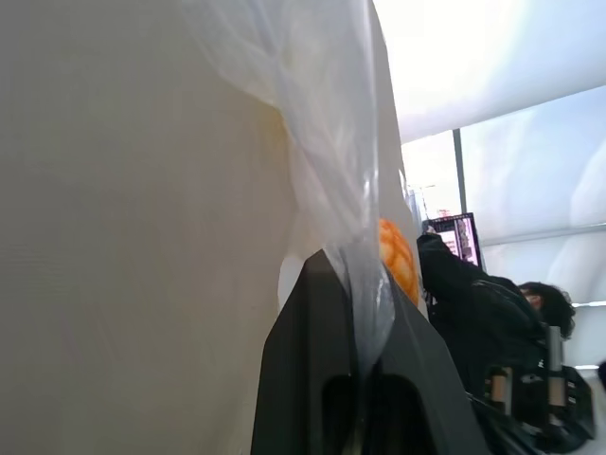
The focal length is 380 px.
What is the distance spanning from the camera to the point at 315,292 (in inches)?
2.76

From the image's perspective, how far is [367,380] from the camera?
6.3 centimetres

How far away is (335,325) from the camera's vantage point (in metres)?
0.064

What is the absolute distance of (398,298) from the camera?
0.073m

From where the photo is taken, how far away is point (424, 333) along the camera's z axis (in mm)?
68

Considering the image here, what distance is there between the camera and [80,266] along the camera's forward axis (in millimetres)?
101

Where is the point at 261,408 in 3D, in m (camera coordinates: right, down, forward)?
(-0.006, 0.028, 0.058)

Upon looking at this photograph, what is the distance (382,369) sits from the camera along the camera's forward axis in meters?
0.062

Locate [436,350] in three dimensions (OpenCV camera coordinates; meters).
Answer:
(0.024, 0.021, 0.065)

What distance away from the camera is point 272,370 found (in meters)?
0.061

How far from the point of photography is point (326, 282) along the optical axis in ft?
0.236
